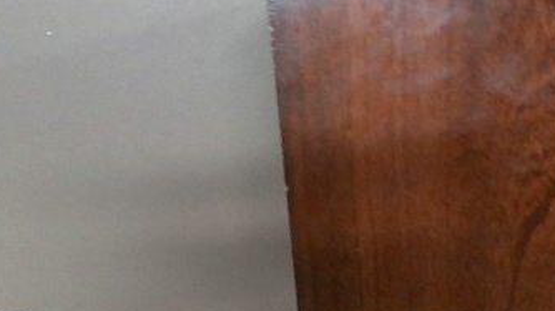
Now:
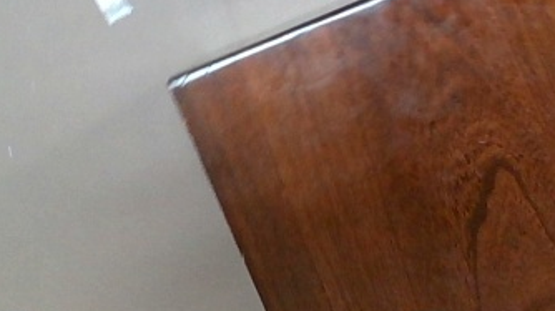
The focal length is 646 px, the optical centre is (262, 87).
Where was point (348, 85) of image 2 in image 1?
[448, 42]
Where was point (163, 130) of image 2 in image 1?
[209, 58]
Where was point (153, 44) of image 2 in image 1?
out of view
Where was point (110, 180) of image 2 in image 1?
[140, 92]
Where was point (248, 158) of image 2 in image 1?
[324, 87]
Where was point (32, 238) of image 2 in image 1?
[43, 127]
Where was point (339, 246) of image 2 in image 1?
[387, 205]
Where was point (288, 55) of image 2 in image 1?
out of view
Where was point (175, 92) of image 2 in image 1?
out of view
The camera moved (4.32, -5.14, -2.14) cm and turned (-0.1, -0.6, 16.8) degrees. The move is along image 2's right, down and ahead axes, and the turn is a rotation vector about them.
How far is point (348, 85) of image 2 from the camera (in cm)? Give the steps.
Match in image 1: (448, 42)
Lens distortion: small
Without the rotation = (448, 42) rotated by (0.1, 0.6, -16.8) degrees = (434, -12)
Shift in y = -12 - 85 = -97 px
Pixels from centre = -12 - 87 = -99 px
Depth = (focal length * move down - pixels from centre * move ahead) / shift = (646 * (-5.14) - (-99) * (-2.14)) / (-97) = (-3320.44 - 211.86) / (-97) = -3532.3 / (-97) = 36.4 cm
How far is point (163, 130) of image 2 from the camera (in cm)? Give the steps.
Match in image 1: (209, 58)
Lens distortion: small
Without the rotation = (209, 58) rotated by (0.1, 0.6, -16.8) degrees = (209, 72)
Shift in y = 72 - 130 = -58 px
Pixels from centre = 72 - 87 = -15 px
Depth = (focal length * move down - pixels from centre * move ahead) / shift = (646 * (-5.14) - (-15) * (-2.14)) / (-58) = (-3320.44 - 32.1) / (-58) = -3352.54 / (-58) = 57.8 cm
